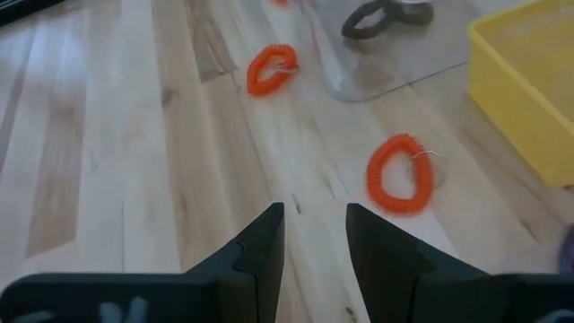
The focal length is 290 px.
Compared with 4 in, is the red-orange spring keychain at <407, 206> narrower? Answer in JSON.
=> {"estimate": true}
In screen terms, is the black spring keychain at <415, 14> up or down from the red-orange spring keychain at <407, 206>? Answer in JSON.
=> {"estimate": "up"}
